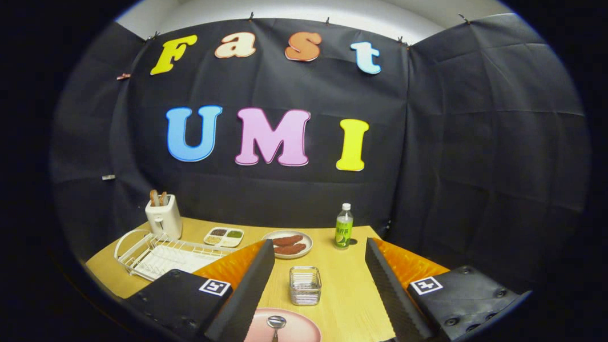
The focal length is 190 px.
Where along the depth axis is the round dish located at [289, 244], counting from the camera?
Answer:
~65.0 cm
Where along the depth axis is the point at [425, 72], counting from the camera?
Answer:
~74.0 cm
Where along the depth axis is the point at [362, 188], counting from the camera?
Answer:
~94.7 cm
